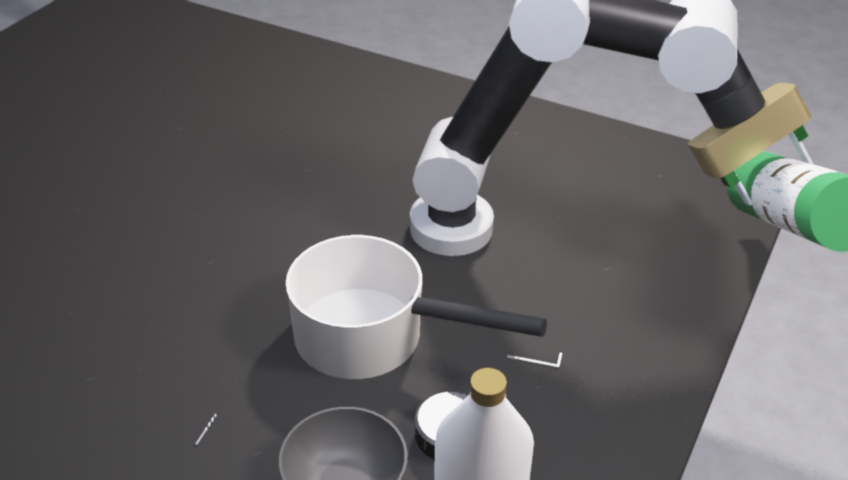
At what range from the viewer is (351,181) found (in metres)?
1.591

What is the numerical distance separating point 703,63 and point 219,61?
0.964m

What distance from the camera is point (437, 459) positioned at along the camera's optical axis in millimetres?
910

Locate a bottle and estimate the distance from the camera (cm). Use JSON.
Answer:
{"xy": [796, 198], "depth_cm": 120.2}

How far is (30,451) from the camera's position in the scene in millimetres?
1187

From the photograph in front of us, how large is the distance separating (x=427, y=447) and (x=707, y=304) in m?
0.464

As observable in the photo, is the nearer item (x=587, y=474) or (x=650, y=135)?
(x=587, y=474)

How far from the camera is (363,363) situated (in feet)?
4.130

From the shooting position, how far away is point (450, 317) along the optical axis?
122.8 centimetres

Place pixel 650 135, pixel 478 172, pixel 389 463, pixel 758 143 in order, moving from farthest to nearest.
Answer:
pixel 650 135, pixel 478 172, pixel 758 143, pixel 389 463

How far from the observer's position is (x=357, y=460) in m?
1.175

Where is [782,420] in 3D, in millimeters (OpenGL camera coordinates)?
(713, -359, -2022)

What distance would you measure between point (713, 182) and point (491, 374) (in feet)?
2.807

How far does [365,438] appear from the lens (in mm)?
1183

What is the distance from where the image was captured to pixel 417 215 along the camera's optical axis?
4.830 ft

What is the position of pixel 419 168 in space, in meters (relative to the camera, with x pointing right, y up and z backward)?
(-0.006, 0.097, -1.378)

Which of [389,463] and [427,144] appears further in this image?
[427,144]

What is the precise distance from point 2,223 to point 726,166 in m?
1.032
